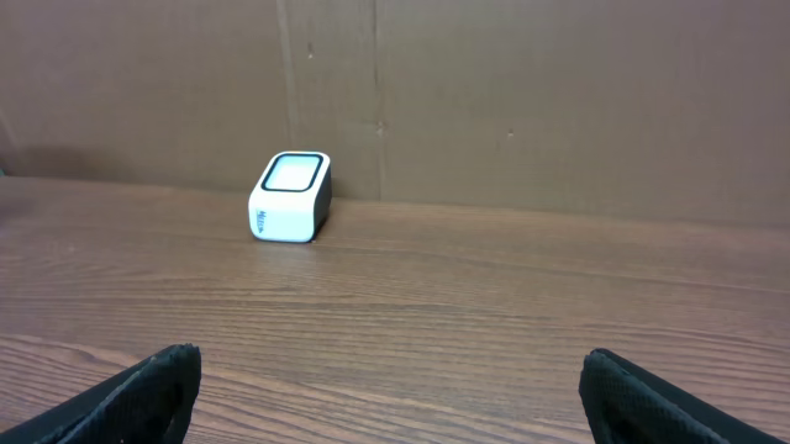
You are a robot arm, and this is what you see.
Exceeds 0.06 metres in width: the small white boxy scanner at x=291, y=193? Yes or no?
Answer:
yes
